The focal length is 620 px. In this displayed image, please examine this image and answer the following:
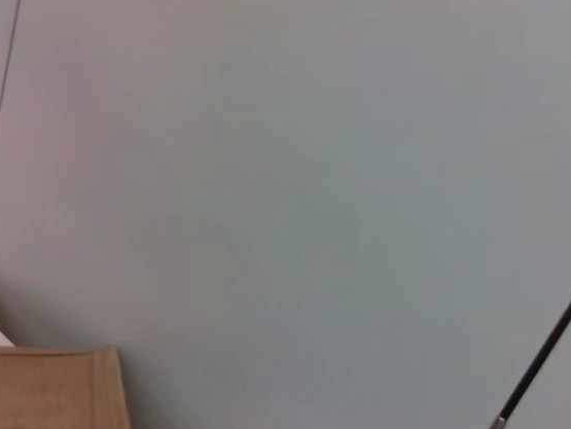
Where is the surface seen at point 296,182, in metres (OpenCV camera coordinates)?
(0.006, -0.017, 0.325)

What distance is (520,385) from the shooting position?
27.1 centimetres

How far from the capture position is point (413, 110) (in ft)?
0.927

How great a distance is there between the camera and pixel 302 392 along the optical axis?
341 millimetres

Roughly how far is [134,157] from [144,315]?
0.103 metres

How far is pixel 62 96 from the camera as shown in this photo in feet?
1.409

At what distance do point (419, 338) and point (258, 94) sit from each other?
0.150 metres

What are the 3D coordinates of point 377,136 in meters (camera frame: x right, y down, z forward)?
(0.043, -0.037, 0.295)

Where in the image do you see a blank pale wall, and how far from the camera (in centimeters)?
[310, 207], 32.2 centimeters

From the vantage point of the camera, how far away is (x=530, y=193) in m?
0.258

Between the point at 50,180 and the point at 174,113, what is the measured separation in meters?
0.134

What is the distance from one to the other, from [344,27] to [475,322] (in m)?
0.150

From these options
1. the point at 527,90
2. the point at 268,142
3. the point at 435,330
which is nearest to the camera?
the point at 527,90

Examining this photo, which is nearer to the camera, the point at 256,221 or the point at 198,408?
the point at 256,221

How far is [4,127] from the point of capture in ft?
1.557

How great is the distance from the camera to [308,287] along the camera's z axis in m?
0.330

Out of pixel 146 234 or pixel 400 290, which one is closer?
pixel 400 290

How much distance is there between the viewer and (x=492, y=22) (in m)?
0.258
